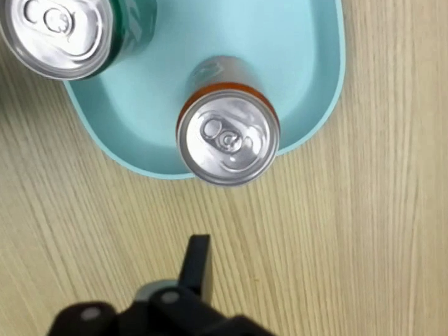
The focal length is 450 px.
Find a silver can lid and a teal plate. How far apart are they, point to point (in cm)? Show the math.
Silver can lid: pixel (56, 13), depth ≈ 20.8 cm
Teal plate: pixel (270, 23), depth ≈ 31.6 cm
Gap in the image plane ≈ 11.1 cm
Depth gap = 31.6 − 20.8 = 10.8 cm
Total distance = √(gap in the image plane² + depth gap²) = √(11.1² + 10.8²) = 15.5 cm
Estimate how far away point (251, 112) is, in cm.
22.2
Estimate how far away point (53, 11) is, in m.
0.207
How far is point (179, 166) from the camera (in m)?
0.343
